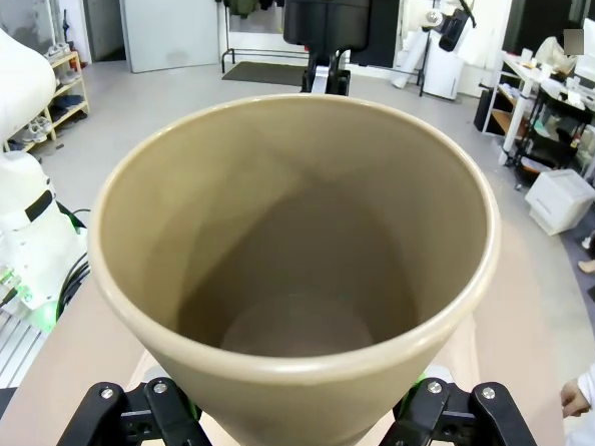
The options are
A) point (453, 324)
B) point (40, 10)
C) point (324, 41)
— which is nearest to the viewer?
point (453, 324)

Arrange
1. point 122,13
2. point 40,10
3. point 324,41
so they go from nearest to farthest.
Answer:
point 324,41
point 40,10
point 122,13

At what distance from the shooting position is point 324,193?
131mm

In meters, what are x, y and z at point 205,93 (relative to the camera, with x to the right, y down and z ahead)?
(-0.821, -1.165, 3.064)

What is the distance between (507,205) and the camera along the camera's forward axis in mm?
2029

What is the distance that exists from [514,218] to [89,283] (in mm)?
2195

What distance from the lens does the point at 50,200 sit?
471mm

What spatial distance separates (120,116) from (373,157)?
314.9cm

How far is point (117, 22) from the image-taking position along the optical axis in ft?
13.683

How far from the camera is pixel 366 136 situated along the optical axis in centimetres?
11.4

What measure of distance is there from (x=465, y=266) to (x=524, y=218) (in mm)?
2291

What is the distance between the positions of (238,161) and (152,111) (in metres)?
3.051

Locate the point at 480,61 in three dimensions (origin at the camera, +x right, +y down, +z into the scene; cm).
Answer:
(189.3, -167.3, 318.0)

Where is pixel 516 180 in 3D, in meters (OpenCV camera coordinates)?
(1.562, -0.305, 2.262)

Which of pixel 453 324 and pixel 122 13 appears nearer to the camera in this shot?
pixel 453 324

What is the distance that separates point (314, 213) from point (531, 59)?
123.90 inches

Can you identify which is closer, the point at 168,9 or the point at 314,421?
the point at 314,421

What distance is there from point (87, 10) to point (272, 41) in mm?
2646

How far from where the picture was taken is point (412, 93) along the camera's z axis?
3303 millimetres

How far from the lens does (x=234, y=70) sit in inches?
139.69

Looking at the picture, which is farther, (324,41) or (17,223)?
(17,223)

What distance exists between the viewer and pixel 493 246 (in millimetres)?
69

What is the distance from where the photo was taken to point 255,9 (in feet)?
10.179
